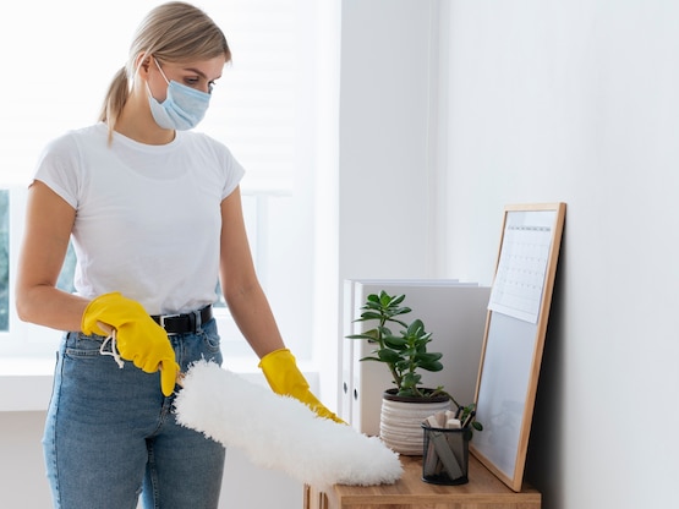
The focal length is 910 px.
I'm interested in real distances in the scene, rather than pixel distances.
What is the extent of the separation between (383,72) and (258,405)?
126cm

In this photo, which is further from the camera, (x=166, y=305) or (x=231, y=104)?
(x=231, y=104)

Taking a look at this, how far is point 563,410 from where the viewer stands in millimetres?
1433

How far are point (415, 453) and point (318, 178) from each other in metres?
1.46

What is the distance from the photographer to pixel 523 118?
165cm

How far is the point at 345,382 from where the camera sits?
1.91 meters

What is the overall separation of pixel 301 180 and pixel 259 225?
215 millimetres

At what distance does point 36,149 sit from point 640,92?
84.9 inches

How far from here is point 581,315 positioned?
1362 millimetres

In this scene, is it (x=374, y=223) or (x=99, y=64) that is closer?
(x=374, y=223)

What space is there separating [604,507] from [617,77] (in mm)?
600

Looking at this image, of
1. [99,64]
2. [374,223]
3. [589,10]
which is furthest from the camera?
[99,64]

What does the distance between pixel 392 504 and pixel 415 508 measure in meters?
0.04

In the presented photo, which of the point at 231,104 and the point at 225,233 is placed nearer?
the point at 225,233

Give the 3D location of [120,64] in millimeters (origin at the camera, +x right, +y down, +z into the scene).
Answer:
(-697, -606, 2905)

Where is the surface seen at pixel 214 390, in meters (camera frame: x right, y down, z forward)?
(-0.19, 0.21, 1.39)

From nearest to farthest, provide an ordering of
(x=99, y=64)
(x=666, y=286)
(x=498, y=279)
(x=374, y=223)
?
(x=666, y=286), (x=498, y=279), (x=374, y=223), (x=99, y=64)

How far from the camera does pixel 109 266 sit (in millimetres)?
1561

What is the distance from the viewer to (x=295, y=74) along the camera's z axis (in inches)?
117

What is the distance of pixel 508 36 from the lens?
175 cm

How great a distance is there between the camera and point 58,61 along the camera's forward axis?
287cm

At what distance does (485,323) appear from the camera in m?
1.73

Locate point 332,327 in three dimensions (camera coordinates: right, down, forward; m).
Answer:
(-0.02, 0.20, 2.47)
